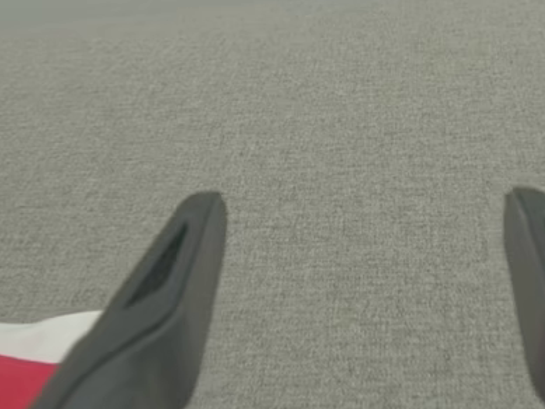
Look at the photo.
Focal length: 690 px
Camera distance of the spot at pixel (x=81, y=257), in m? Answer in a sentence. Along the camera's viewing axis, the spot at pixel (x=81, y=257) is 0.256 meters out.
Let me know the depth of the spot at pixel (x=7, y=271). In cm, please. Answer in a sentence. The camera sees the spot at pixel (x=7, y=271) at a depth of 26.1 centimeters.
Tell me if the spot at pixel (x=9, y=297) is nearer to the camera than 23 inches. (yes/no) Yes.
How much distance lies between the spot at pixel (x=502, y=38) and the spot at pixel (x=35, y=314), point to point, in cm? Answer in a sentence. The spot at pixel (x=35, y=314) lies at a distance from the spot at pixel (x=502, y=38) of about 23.4 centimeters.
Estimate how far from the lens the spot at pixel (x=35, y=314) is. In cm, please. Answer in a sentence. From the lens, the spot at pixel (x=35, y=314) is about 24.2 centimeters away.
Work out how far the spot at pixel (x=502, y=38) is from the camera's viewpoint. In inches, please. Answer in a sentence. Measured from the camera, the spot at pixel (x=502, y=38) is 12.6 inches away.
